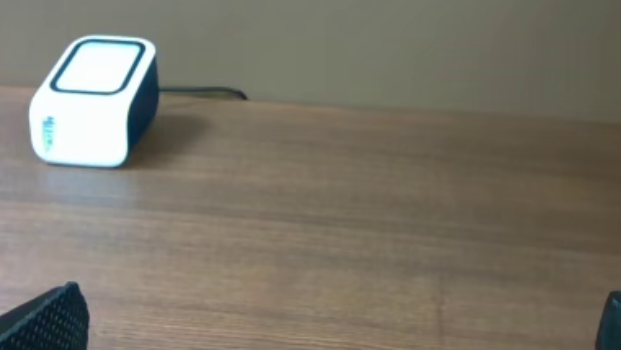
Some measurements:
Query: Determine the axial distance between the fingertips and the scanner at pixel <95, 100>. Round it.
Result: ~36 cm
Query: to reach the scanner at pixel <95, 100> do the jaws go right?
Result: no
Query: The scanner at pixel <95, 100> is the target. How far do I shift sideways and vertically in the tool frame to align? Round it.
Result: left by 22 cm; down by 11 cm
